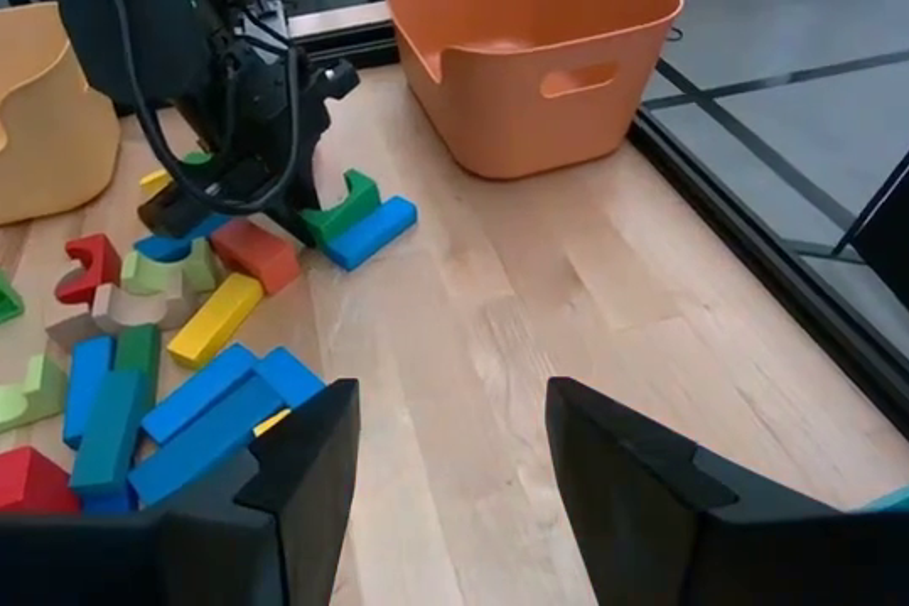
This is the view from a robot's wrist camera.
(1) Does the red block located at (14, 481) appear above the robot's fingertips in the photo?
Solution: No.
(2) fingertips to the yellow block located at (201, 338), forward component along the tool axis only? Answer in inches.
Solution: 9.2 in ahead.
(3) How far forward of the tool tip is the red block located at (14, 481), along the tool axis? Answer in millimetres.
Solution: Something like 113 mm.
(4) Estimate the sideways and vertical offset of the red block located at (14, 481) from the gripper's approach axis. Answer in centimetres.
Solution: In the tool frame, pointing the fingers straight at the red block located at (14, 481) calls for a shift of 19.2 cm to the left and 11.1 cm down.
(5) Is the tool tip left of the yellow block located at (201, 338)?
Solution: No
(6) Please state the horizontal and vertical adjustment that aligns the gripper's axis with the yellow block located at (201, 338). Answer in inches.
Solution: Go 5.6 in to the left and 3.6 in down.
